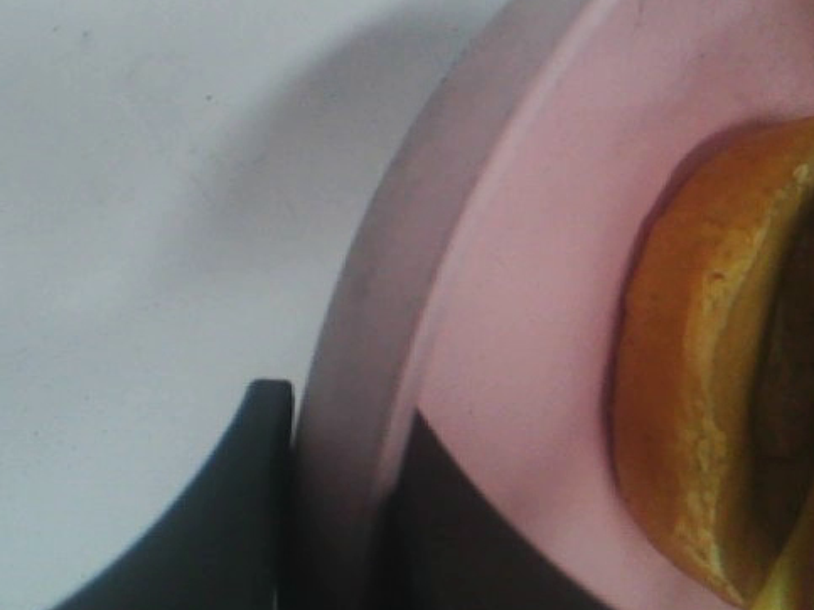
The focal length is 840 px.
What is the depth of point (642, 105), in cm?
15.2
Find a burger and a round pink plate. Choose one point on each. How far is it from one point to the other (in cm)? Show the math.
Burger: pixel (737, 376), depth ≈ 15.0 cm
Round pink plate: pixel (703, 17), depth ≈ 14.9 cm
Offset in the image plane ≈ 6.3 cm
Depth offset = 15.0 − 14.9 = 0.1 cm
Total distance = √(offset in the image plane² + depth offset²) = √(6.3² + 0.1²) = 6.3 cm
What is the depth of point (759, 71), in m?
0.162
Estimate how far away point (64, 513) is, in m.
0.208
